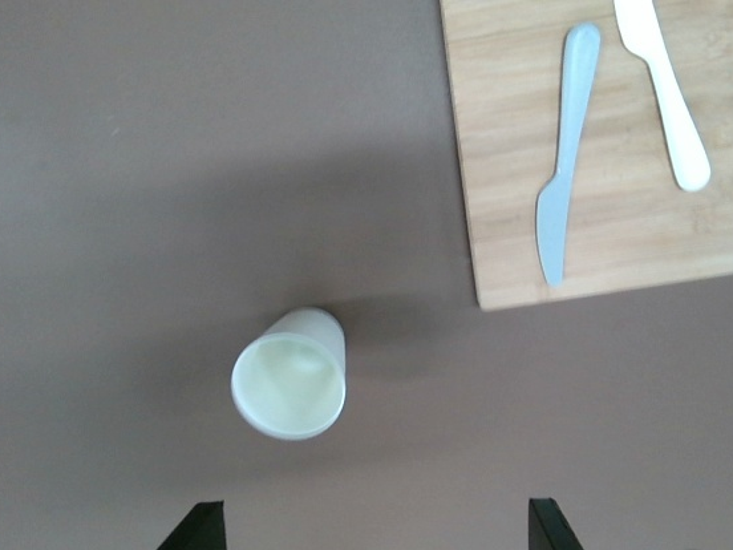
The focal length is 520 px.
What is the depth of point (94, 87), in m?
0.349
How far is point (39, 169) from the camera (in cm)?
36.8
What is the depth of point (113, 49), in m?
0.342
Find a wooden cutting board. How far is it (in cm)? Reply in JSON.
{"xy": [639, 233], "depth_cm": 37.8}
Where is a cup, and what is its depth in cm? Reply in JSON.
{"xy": [288, 379], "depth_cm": 40.1}
